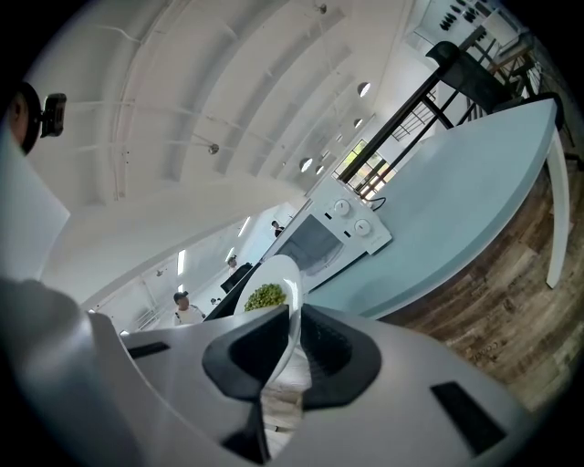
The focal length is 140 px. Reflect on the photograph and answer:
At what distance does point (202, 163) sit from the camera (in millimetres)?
2644

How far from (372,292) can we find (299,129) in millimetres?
5391

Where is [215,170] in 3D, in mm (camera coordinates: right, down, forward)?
(-2035, -1697, 3144)

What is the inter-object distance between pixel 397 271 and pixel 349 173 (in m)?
0.92

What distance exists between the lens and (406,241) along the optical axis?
292mm

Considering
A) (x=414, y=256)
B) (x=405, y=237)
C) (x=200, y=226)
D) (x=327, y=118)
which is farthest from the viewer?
(x=327, y=118)

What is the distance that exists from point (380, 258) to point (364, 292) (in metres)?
0.11

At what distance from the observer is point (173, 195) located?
2.14 meters

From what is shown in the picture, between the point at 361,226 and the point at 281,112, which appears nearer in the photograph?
the point at 361,226

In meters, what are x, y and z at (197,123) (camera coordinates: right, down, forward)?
(-1.792, -2.082, 1.842)

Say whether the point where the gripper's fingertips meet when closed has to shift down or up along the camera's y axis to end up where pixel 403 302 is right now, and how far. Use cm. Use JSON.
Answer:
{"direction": "down", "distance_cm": 6.9}

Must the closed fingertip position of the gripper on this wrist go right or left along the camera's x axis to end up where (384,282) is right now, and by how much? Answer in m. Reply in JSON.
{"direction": "right", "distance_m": 0.214}

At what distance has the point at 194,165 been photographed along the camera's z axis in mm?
2493

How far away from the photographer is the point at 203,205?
2.55 m

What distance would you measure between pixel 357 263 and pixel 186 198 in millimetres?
3163

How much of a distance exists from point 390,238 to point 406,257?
0.09 m

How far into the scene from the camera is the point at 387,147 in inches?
180.15

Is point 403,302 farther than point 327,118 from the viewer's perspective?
No

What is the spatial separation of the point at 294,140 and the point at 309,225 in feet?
16.79

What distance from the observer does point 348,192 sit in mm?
323

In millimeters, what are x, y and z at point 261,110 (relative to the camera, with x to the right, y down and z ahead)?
(-820, -3185, 2783)

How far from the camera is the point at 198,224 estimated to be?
2203mm

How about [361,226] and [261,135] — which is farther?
[261,135]

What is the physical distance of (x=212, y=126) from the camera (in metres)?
2.16

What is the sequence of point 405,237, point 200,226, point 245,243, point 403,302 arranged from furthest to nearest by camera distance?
point 245,243 > point 200,226 > point 405,237 > point 403,302

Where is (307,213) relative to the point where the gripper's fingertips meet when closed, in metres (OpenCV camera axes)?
(0.052, -0.117, 0.312)

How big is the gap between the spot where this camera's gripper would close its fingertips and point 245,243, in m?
6.12
